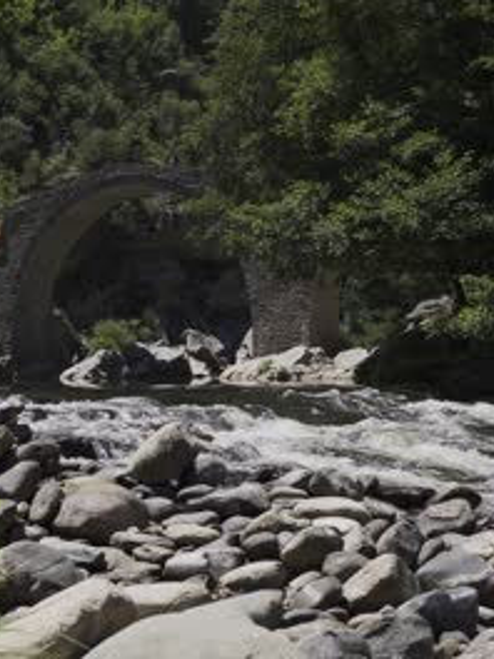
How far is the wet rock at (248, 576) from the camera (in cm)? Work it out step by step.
Endpoints: (219, 580), (286, 572)
True size ≈ 29.1 cm
Size in pixels = √((286 - 219)² + (580 - 572)²) = 67 px
Focal length ≈ 960 px
Distance from the camera = focal length × true size / size in pixels = 960 × 29.1 / 67 = 417.0 cm
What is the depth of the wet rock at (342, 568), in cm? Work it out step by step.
Endpoints: (324, 560), (367, 560)
True size ≈ 18.5 cm
Size in pixels = 367 - 324 = 43 px
Distance from the camera = focal length × true size / size in pixels = 960 × 18.5 / 43 = 413.0 cm
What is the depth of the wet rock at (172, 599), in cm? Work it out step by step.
Endpoints: (131, 602), (208, 590)
True size ≈ 29.2 cm
Size in pixels = √((208 - 131)² + (602 - 590)²) = 78 px
Distance from the camera = focal length × true size / size in pixels = 960 × 29.2 / 78 = 359.4 cm
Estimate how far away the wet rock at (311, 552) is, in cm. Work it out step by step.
Endpoints: (288, 570), (333, 528)
True size ≈ 27.2 cm
Size in pixels = √((333 - 288)² + (570 - 528)²) = 62 px
Distance from the camera = focal length × true size / size in pixels = 960 × 27.2 / 62 = 421.2 cm
